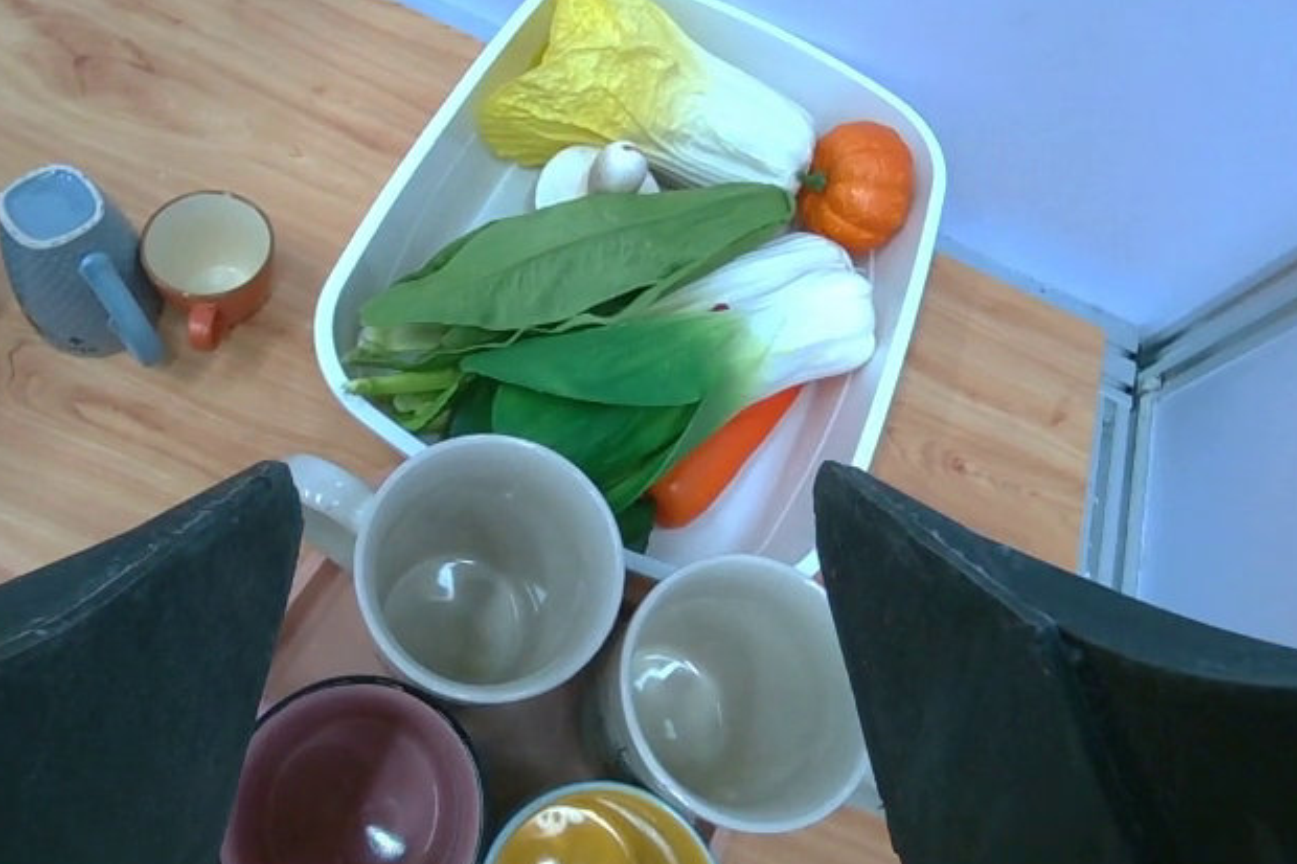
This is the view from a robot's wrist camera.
If the picture were rotated 90 degrees to the left, would the white mug at pixel (718, 701) sit below or above the blue mug at pixel (88, 298)? above
If this photo were rotated 90 degrees clockwise, would the white mug at pixel (718, 701) end up below or above the blue mug at pixel (88, 298)? below
After turning the picture upside down, would the blue mug at pixel (88, 298) end up nearer the top edge than the white mug at pixel (718, 701)? no
